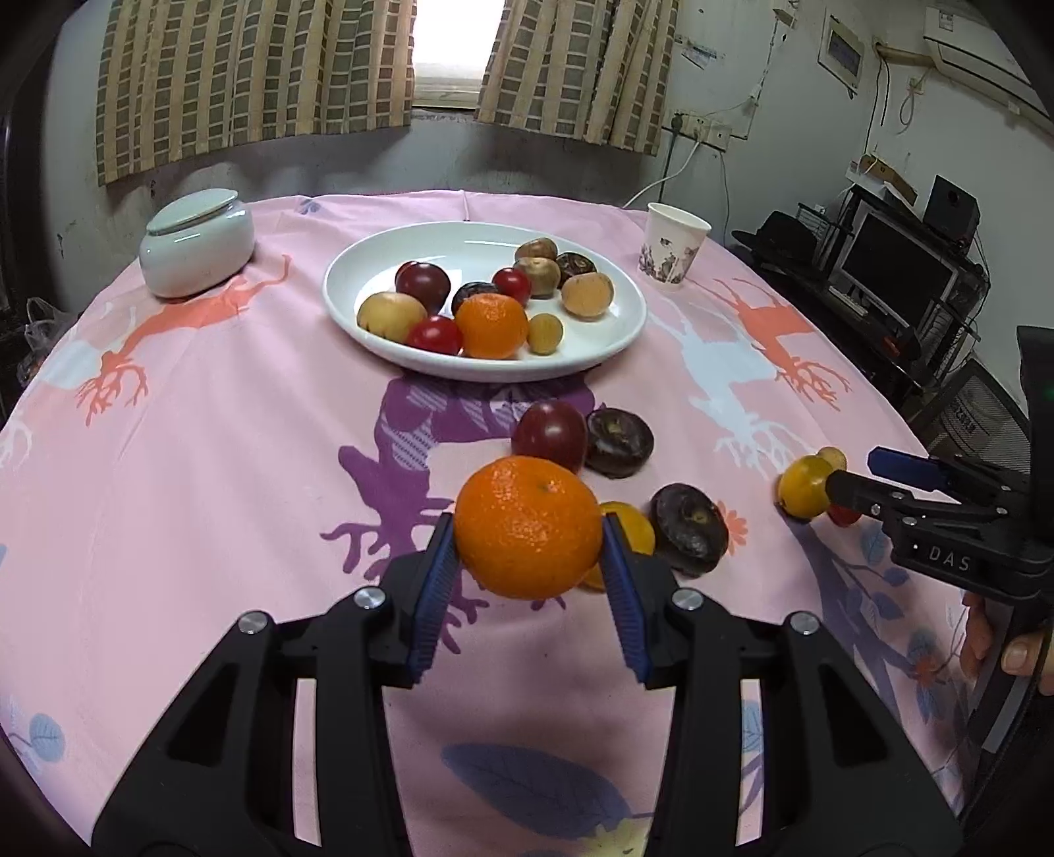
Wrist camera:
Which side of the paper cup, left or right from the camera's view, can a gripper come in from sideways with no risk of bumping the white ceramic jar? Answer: Right
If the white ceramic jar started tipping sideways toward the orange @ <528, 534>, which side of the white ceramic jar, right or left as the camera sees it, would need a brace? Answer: Right
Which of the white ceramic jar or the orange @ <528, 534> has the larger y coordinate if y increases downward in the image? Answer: The orange
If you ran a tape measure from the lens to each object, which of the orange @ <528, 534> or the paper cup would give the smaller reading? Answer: The orange
